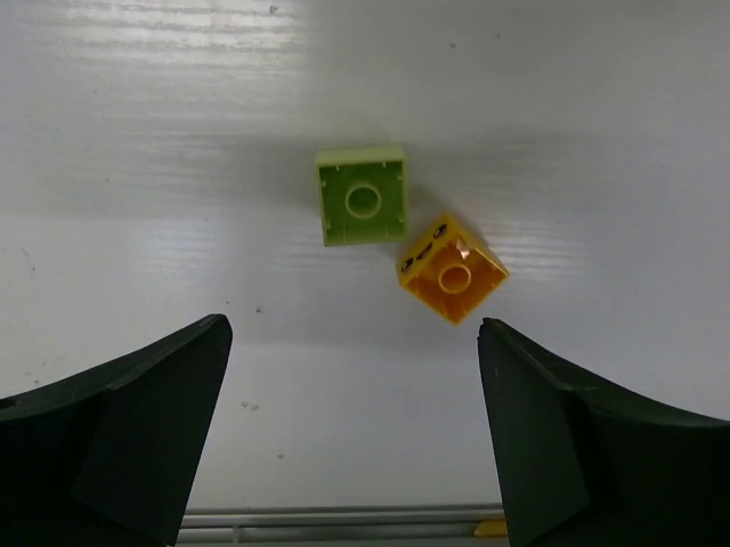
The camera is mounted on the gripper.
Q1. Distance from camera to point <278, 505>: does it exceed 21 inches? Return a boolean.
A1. False

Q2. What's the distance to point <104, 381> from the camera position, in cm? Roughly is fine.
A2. 9 centimeters.

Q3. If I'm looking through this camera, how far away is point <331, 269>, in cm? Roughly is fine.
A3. 20 centimeters.

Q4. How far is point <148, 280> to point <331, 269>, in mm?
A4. 79 millimeters.

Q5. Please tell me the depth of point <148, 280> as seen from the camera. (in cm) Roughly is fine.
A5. 19 centimeters.

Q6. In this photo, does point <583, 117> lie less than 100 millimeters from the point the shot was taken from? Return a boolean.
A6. False

